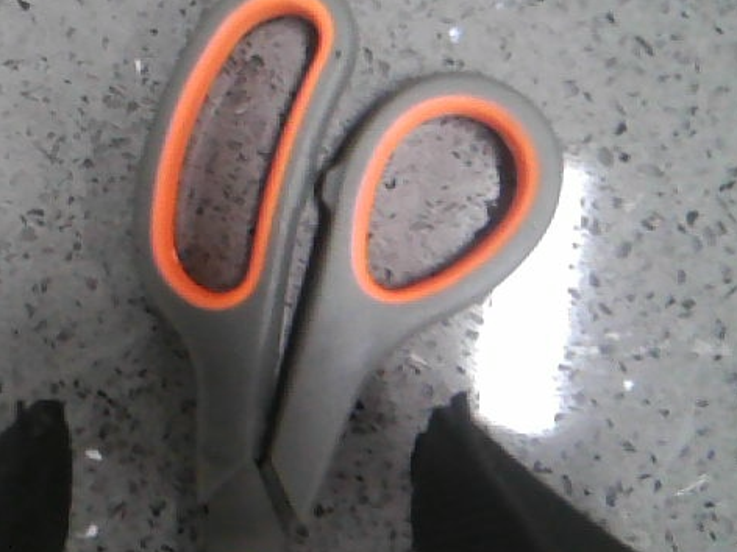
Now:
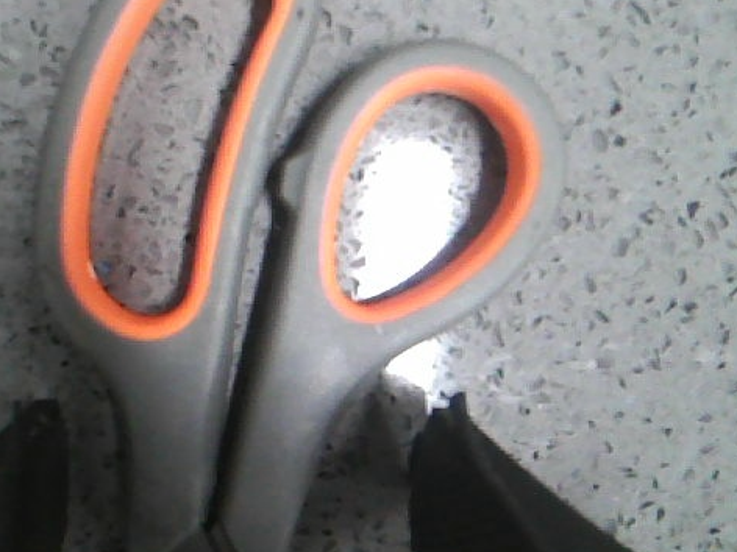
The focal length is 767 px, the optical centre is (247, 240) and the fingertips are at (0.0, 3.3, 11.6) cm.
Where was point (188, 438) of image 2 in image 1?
[244, 390]
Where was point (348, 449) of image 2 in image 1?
[378, 411]
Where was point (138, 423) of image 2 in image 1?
[206, 377]
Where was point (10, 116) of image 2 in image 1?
[118, 134]
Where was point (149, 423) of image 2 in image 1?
[214, 377]
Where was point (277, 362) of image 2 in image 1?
[314, 333]
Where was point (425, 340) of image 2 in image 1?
[441, 321]
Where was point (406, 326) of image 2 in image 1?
[422, 308]
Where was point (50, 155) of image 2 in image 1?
[146, 164]
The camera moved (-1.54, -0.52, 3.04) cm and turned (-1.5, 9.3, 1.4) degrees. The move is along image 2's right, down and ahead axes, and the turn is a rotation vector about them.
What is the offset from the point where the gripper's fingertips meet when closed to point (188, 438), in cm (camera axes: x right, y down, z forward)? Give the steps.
Match in image 1: (244, 390)
Lens distortion: small
With the camera's turn undone = (244, 390) rotated by (1.5, -9.3, -1.4) degrees = (122, 373)
Parallax in x = 122 − 188 = -66 px
Pixels from centre = 122 − 247 = -125 px
Depth = (focal length × move right − pixels from centre × move ahead) ÷ parallax = (767 × (-1.54) − (-125) × 3.04) ÷ (-66) = (-1181.18 − (-380)) ÷ (-66) = -801.18 ÷ (-66) = 12.1 cm
Right of the camera = (x − centre x) × depth ÷ focal length = (188 − 247) × 12.1 ÷ 767 = -0.9 cm
Down from the camera = (y − centre y) × depth ÷ focal length = (438 − 240) × 12.1 ÷ 767 = 3.1 cm
Offset = (right, down, depth) − fingertips = (-0.9, 3.1, 12.1) − (0.0, 3.3, 11.6) = (-0.9, -0.2, 0.5) cm
Between the fingers? maybe
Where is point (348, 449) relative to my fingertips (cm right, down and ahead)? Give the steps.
Match in image 1: (378, 411)
Lens distortion: small
With the camera's turn undone = (378, 411) rotated by (1.5, -9.3, -1.4) degrees = (256, 386)
Parallax in x = 256 − 348 = -92 px
Pixels from centre = 256 − 247 = 9 px
Depth = (focal length × move right − pixels from centre × move ahead) ÷ parallax = (767 × (-1.54) − 9 × 3.04) ÷ (-92) = (-1181.18 − 27.36) ÷ (-92) = -1208.54 ÷ (-92) = 13.1 cm
Right of the camera = (x − centre x) × depth ÷ focal length = (348 − 247) × 13.1 ÷ 767 = 1.7 cm
Down from the camera = (y − centre y) × depth ÷ focal length = (449 − 240) × 13.1 ÷ 767 = 3.6 cm
Offset = (right, down, depth) − fingertips = (1.7, 3.6, 13.1) − (0.0, 3.3, 11.6) = (1.7, 0.3, 1.5) cm
Between the fingers? maybe
